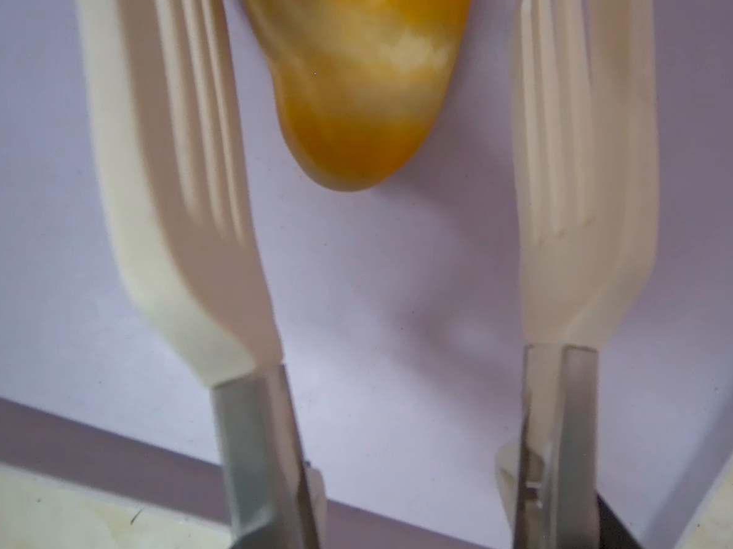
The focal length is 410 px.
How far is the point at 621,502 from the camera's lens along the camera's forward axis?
0.509 feet

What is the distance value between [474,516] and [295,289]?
10.4 cm

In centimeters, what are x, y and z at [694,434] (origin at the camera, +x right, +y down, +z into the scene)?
(12.8, 5.9, 14.8)

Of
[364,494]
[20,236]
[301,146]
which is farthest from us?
[364,494]

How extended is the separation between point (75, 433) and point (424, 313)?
0.357 ft

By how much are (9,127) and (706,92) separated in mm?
197

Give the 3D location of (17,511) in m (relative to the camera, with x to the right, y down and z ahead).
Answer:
(-0.106, 0.068, 0.150)

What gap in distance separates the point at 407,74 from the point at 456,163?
0.120 ft

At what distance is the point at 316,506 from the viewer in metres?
0.087

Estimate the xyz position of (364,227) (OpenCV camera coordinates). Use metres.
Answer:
(0.000, -0.013, 0.125)

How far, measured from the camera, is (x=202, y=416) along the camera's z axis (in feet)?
0.461

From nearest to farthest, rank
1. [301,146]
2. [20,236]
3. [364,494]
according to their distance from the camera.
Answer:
[301,146], [20,236], [364,494]

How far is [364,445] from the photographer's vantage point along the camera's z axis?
0.475 feet

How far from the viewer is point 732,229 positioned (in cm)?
12.6

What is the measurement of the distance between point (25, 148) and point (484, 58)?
4.83 inches

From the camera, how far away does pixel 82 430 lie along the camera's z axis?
140 millimetres

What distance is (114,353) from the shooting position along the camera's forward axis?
0.439ft

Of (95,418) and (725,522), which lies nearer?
(95,418)

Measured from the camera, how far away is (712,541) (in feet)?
0.551

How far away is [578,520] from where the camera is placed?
0.207ft

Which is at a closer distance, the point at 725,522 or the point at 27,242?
the point at 27,242

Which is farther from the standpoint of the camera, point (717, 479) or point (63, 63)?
point (717, 479)

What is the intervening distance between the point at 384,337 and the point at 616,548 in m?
0.083
